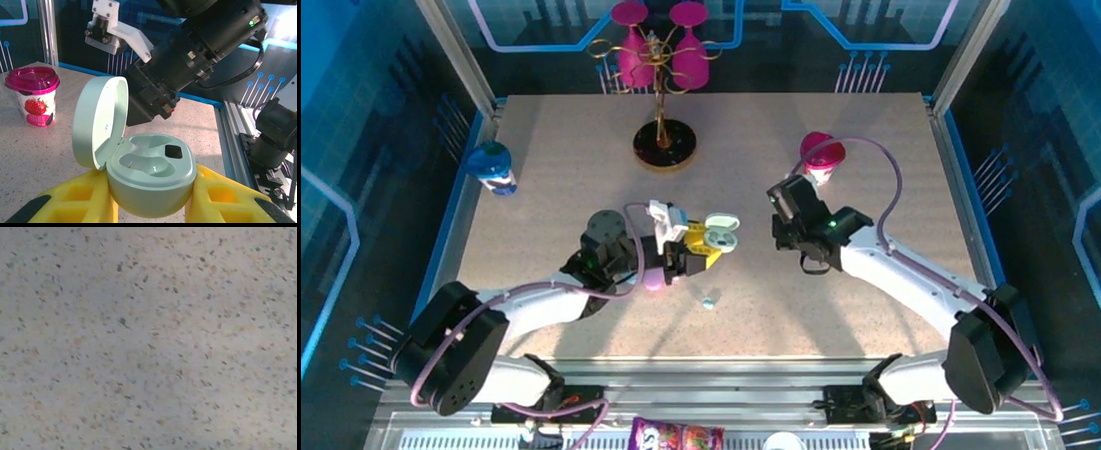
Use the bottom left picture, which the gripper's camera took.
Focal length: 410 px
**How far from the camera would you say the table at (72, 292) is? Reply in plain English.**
Along the camera's viewing axis, the table at (72, 292) is 8.9 inches out.

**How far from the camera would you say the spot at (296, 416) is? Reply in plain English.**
Along the camera's viewing axis, the spot at (296, 416) is 9.1 inches out.

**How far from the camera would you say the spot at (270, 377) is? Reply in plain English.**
Along the camera's viewing axis, the spot at (270, 377) is 9.2 inches out.

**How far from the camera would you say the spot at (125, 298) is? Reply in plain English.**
Along the camera's viewing axis, the spot at (125, 298) is 9.1 inches out.

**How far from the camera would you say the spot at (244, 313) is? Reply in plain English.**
Along the camera's viewing axis, the spot at (244, 313) is 9.4 inches out.

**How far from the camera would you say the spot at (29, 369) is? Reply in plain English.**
Along the camera's viewing axis, the spot at (29, 369) is 8.5 inches out.

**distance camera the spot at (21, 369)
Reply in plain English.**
Along the camera's viewing axis, the spot at (21, 369) is 8.5 inches out.

